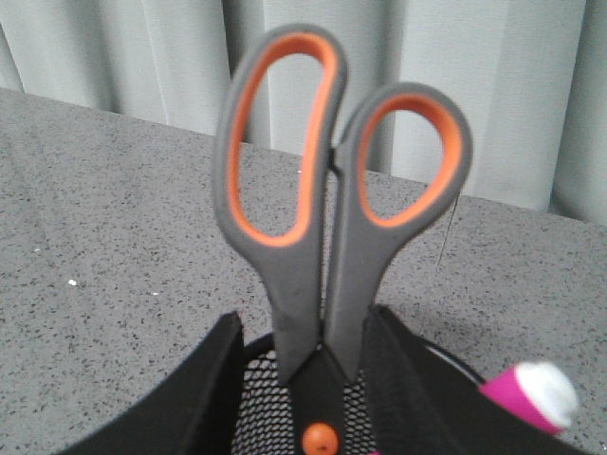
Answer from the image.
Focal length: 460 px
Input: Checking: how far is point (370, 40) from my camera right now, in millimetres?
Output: 382 mm
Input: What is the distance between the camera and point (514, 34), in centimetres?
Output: 30.9 cm
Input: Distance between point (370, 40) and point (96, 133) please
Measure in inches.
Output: 10.7 in
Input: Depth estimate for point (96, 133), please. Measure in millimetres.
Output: 453 mm
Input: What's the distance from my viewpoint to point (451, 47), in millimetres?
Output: 335 mm
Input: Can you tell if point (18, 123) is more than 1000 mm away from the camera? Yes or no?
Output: no
